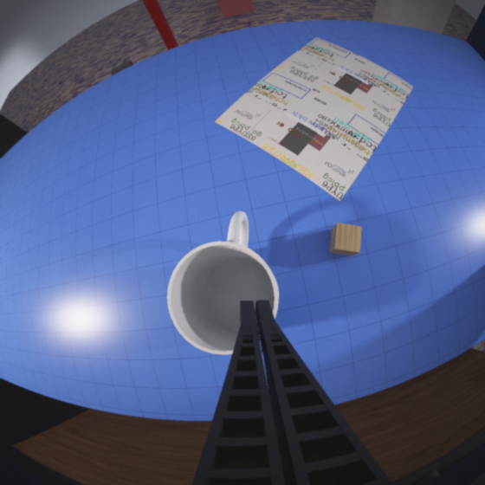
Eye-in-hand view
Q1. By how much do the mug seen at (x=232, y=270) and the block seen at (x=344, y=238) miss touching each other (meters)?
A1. 0.07

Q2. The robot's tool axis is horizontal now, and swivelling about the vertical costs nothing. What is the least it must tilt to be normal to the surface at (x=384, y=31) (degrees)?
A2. 90

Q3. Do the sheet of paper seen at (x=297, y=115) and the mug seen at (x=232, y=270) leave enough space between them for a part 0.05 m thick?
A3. yes

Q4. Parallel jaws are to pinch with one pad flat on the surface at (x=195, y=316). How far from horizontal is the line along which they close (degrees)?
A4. 0

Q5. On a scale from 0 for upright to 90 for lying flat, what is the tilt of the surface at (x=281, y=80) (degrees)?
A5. 90

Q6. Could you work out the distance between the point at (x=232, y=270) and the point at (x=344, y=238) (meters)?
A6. 0.13

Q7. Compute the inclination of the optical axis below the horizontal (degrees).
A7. 76

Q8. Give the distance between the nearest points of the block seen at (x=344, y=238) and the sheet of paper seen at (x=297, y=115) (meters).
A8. 0.04

